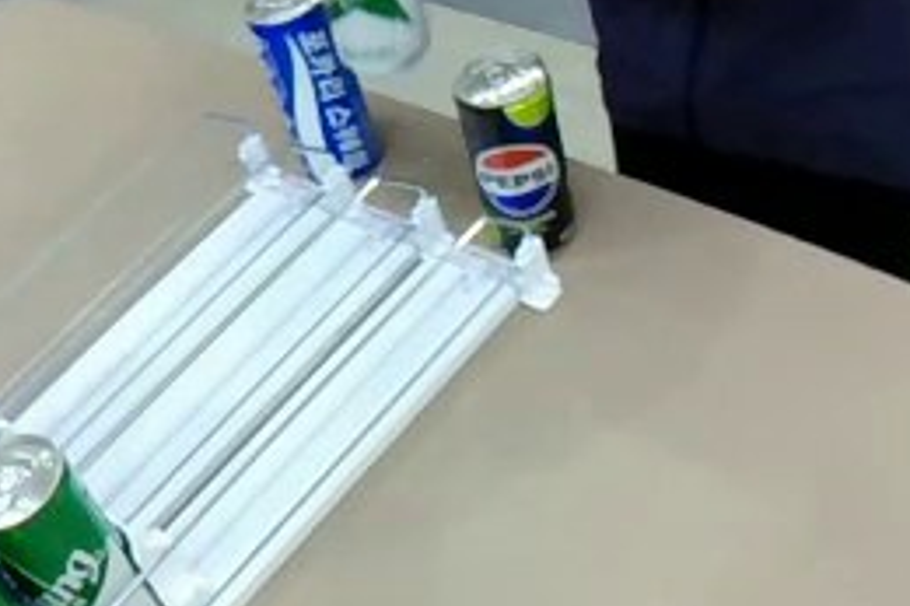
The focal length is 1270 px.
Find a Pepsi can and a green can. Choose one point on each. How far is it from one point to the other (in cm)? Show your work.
Pepsi can: at (502, 96), depth ≈ 63.3 cm
Green can: at (22, 499), depth ≈ 51.7 cm
Difference in the image plane ≈ 29.7 cm
Depth difference = 63.3 - 51.7 = 11.6 cm
Distance = √(difference in the image plane² + depth difference²) = √(29.7² + 11.6²) = 31.9 cm
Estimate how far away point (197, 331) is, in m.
0.749
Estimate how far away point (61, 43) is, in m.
1.023
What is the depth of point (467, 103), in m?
0.638
